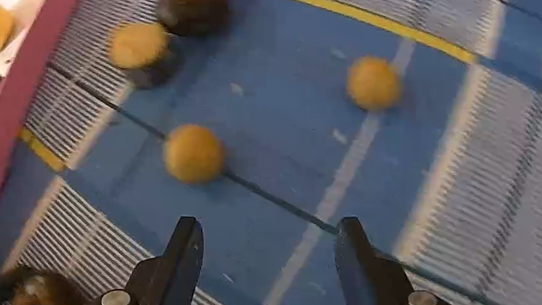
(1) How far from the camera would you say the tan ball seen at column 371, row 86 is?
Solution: Depth: 168 millimeters.
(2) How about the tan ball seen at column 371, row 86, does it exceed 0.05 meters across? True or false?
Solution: false
